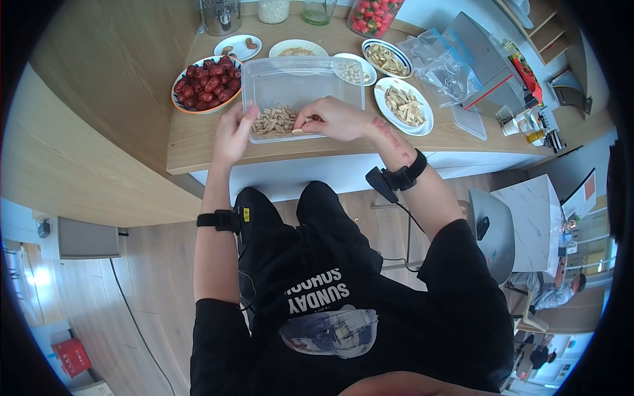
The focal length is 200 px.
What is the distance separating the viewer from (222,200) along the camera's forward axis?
12.61 inches

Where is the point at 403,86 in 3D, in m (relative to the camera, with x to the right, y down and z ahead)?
(0.262, -0.304, 0.491)

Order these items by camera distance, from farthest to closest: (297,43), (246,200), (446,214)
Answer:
(246,200), (297,43), (446,214)

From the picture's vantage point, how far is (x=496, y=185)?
171.2 centimetres

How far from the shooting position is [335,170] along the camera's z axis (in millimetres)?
826

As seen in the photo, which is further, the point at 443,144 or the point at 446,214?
the point at 443,144

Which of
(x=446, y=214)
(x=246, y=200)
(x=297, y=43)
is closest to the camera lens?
(x=446, y=214)

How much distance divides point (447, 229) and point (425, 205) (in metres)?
0.059

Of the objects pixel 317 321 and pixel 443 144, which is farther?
pixel 443 144

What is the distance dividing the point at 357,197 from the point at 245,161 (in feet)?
3.388

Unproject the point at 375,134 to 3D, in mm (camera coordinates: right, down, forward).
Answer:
(91, -83, 278)

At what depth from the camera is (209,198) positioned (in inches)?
12.35

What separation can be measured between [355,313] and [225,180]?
1.014 ft

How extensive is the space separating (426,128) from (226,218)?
51.9 centimetres

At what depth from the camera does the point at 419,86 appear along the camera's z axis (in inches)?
20.85

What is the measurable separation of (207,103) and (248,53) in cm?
21.6

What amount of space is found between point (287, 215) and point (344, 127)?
964mm

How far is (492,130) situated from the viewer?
581 millimetres

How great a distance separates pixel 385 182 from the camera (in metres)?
0.332

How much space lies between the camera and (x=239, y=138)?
31.0 centimetres

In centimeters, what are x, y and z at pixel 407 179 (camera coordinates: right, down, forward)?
(14.6, -1.8, 29.0)

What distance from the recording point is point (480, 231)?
59.2 centimetres

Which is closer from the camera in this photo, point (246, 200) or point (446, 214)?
point (446, 214)
